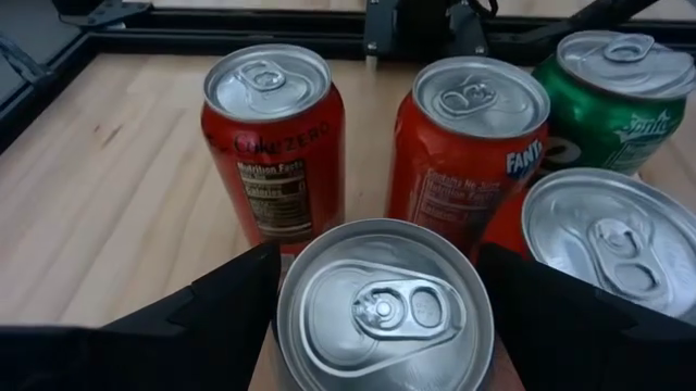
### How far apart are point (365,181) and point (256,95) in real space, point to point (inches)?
5.7 in

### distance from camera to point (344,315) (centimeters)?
8.5 cm

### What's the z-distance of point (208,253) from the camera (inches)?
9.3 in

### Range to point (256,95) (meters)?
0.140 m

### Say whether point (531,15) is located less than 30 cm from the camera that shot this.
no

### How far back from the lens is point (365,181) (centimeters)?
27.2 cm

